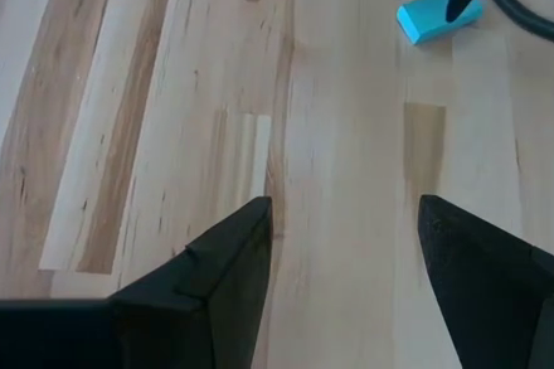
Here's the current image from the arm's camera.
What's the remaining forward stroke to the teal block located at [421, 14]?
It's 8.9in.
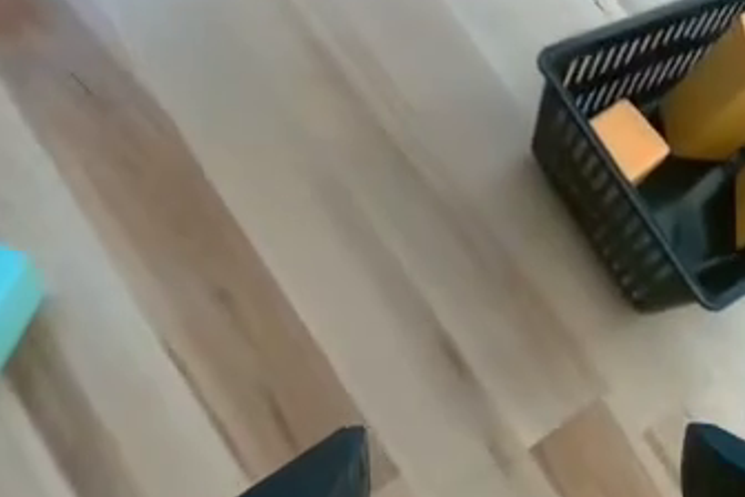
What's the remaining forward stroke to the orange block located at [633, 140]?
It's 7.8in.
